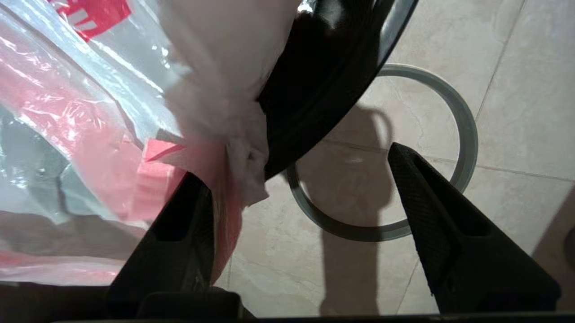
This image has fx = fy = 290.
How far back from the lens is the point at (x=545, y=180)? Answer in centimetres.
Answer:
40.8 centimetres
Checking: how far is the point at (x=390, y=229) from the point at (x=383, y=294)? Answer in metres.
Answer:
0.134 metres
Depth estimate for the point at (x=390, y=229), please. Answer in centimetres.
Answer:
44.4 centimetres
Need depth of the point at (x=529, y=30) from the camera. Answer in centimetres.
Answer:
33.3 centimetres
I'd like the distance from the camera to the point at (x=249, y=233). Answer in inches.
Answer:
17.9 inches
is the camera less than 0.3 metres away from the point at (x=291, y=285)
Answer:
nope
